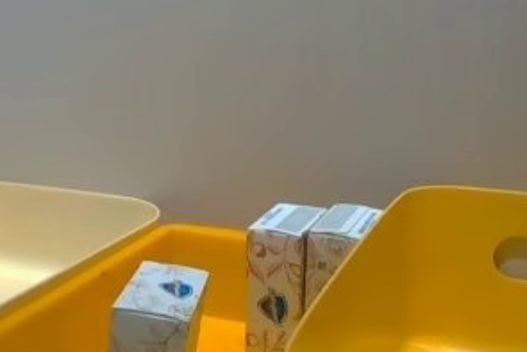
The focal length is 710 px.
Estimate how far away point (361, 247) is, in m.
0.357
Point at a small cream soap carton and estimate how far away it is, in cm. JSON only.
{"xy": [154, 322], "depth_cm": 30.6}
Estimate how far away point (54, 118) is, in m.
0.584
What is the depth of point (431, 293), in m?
0.486
